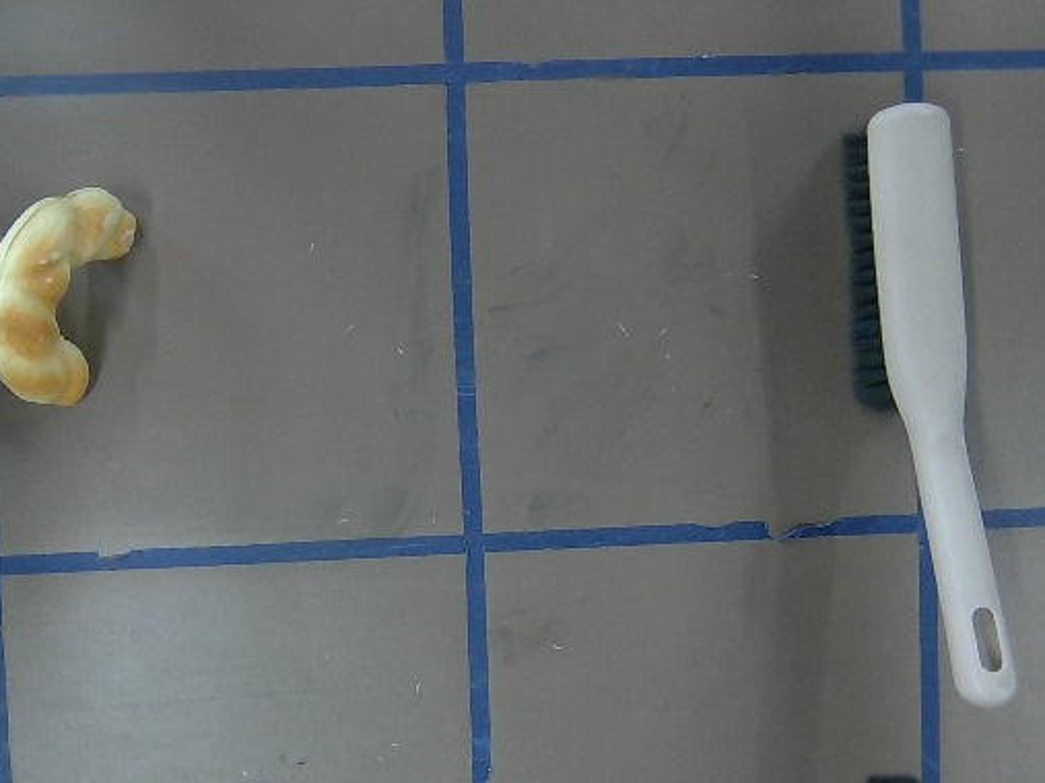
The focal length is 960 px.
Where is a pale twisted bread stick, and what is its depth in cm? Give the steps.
Pixel: (58, 235)
Edges: (16, 392), (80, 190)
Size in pixels = √((80 - 16)² + (392 - 190)²) = 212 px
True size ≈ 9.9 cm
Distance from the camera = focal length · true size / size in pixels = 960 · 9.9 / 212 = 44.8 cm
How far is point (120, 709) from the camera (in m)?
0.489
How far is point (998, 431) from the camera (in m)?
0.501
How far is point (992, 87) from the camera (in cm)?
49.2
